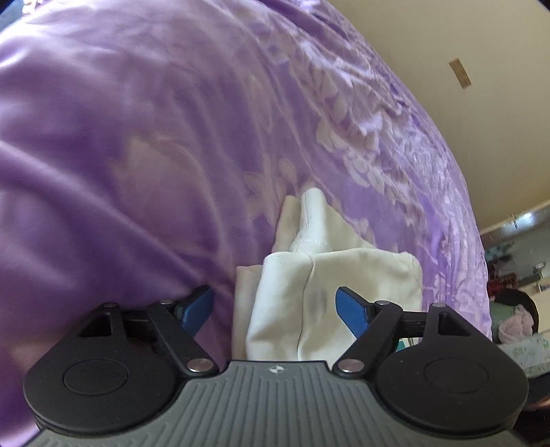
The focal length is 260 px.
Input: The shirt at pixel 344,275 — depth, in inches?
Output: 7.0 inches
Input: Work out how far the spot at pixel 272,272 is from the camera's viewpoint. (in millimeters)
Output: 147 millimeters
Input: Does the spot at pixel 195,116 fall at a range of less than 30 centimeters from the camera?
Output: yes
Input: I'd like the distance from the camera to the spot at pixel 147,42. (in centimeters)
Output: 10.2 centimeters
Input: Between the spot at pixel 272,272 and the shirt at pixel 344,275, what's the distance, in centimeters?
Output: 6.1 centimeters
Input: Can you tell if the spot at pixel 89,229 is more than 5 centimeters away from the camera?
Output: yes
